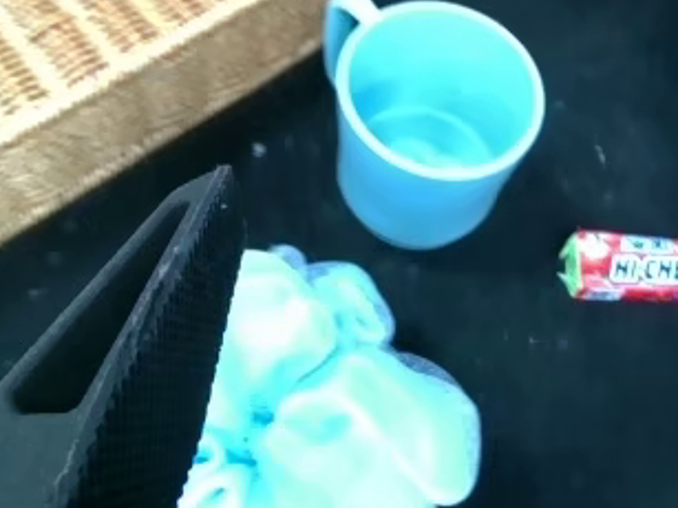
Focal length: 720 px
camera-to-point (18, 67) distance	35.7 cm
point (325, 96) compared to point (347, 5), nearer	Point (347, 5)
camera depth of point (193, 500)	21.3 cm
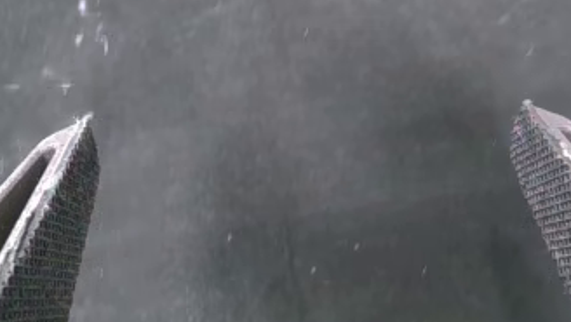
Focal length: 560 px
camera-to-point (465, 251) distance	20.1 cm
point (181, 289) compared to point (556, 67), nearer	Point (181, 289)
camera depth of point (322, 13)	25.0 cm
